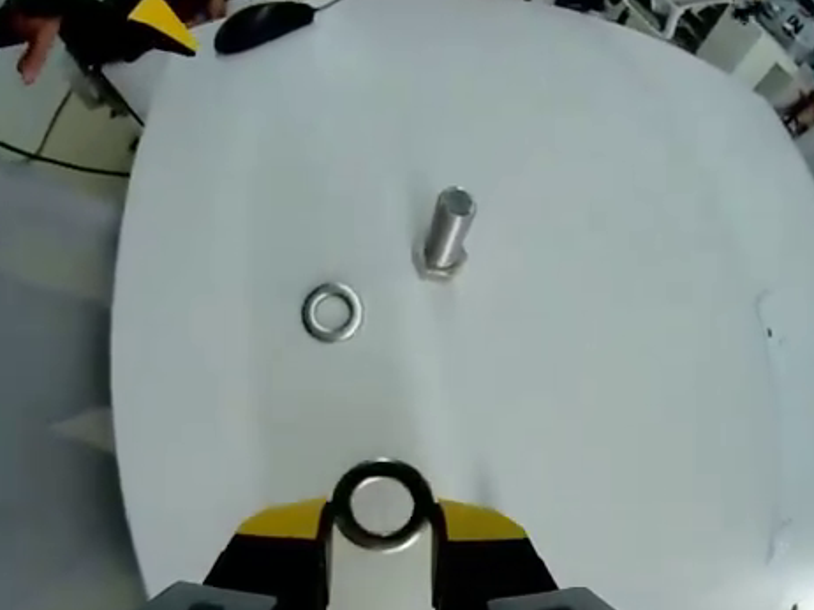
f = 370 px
The loose washer is approximately 0.035 m in width.
From where the picture was taken, the large steel bolt is about 0.174 m away.
The camera is separated from the loose washer by 0.219 m.
Measured point to point, the loose washer seen at (333, 312) and the large steel bolt seen at (448, 231) are 0.083 m apart.
